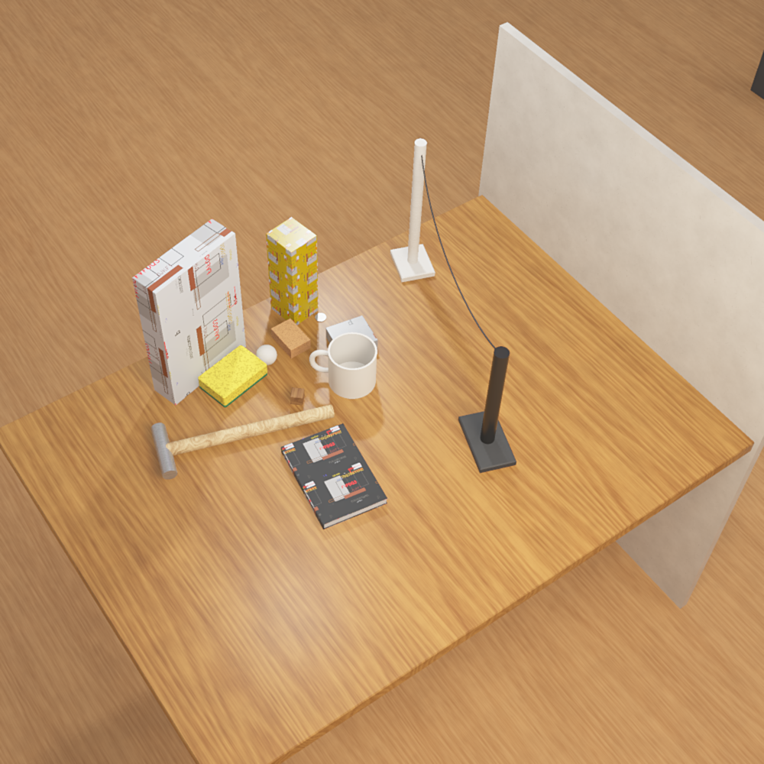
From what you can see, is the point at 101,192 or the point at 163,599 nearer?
the point at 163,599

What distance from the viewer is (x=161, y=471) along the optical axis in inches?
82.07

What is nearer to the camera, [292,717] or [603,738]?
[292,717]

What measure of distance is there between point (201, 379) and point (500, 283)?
2.159 ft

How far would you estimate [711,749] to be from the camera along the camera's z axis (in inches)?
97.37

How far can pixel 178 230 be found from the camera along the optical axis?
11.170 ft

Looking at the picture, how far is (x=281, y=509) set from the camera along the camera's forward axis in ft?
6.759

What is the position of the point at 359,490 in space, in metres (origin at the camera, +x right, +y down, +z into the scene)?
(-0.040, 0.192, 2.071)

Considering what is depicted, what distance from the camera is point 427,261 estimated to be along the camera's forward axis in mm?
2433

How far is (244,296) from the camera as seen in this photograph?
3248 mm

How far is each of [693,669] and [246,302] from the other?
4.966 ft

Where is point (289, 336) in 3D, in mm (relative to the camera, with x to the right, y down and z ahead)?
(-180, -89, 2278)

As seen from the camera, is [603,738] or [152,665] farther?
[603,738]

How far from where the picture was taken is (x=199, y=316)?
2101 millimetres

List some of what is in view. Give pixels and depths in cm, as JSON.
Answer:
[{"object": "hammer", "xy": [228, 435], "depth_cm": 212.9}, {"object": "box", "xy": [292, 270], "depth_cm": 220.5}]

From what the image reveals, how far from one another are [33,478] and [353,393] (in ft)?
1.974

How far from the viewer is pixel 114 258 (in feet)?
10.911

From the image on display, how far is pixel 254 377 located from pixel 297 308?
176 millimetres
